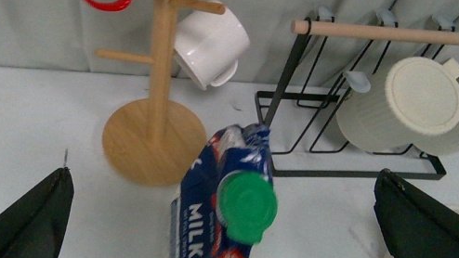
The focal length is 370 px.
Horizontally, relative to the green cap @ (248, 206), is the wooden mug tree left or right in the picture?
left
Would a robot that picked up the green cap @ (248, 206) and carried it to the white mug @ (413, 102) need to move it farther from the camera or closer to the camera?
farther
For the wooden mug tree to end up at the white mug, does it shift right or left?
right
In terms of distance from the camera, is the wooden mug tree closer or farther than the green cap @ (248, 206)?
farther
